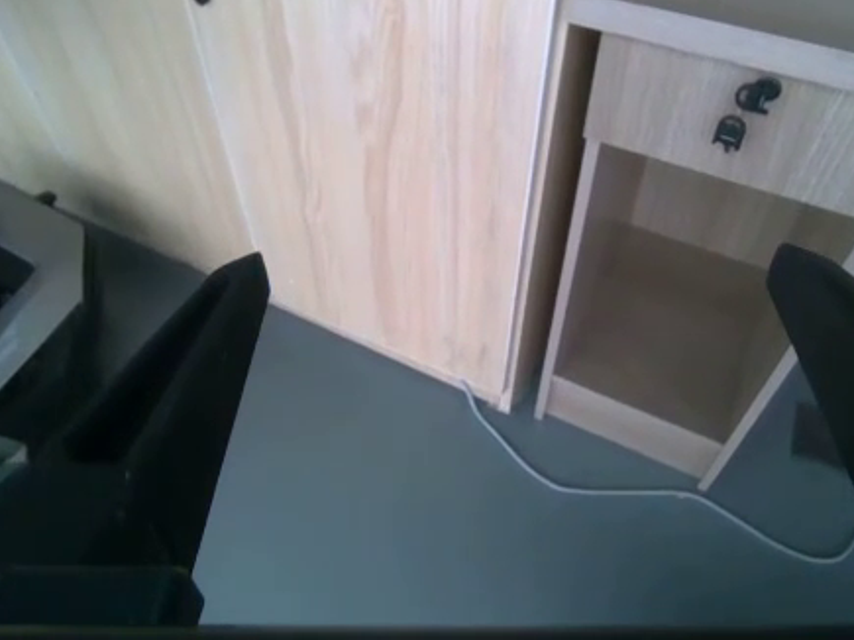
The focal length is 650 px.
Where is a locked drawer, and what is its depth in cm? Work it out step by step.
Location: (841, 150)
Edge pixels: (756, 187), (784, 79)
Span in the image = sqrt((784 - 756)^2 + (187 - 79)^2) = 112 px
Physical span: about 9.7 cm
Depth = focal length * physical span / span in the image = 650 * 9.7 / 112 = 56.3 cm
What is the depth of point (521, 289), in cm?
77.9
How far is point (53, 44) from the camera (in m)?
0.86
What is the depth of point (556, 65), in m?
0.57
